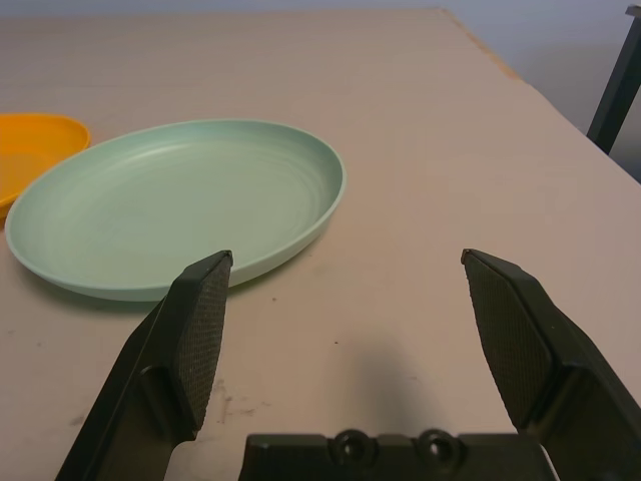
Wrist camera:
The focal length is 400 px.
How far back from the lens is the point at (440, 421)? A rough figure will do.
About 6 inches
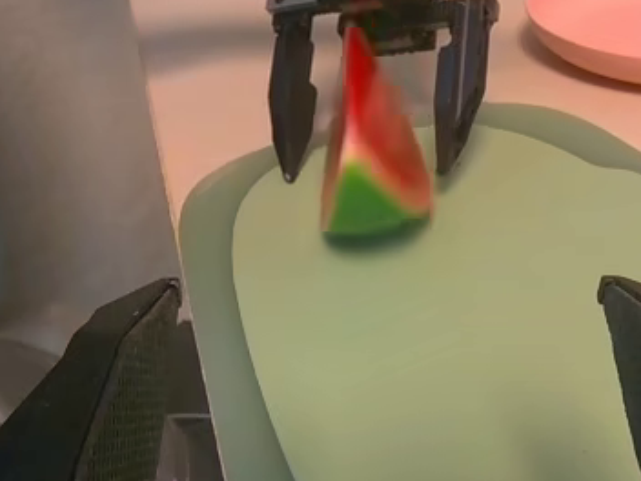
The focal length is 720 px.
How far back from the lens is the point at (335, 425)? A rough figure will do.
About 9 inches
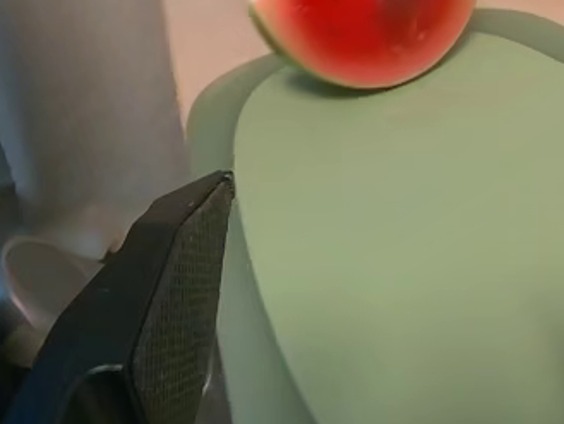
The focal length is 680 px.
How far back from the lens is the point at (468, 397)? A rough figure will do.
About 8 inches
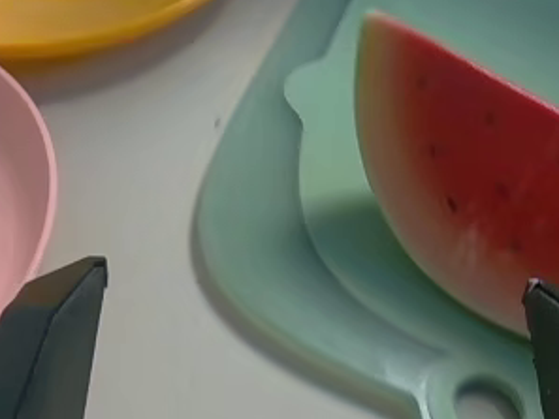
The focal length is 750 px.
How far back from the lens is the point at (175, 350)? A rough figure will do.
About 8 inches
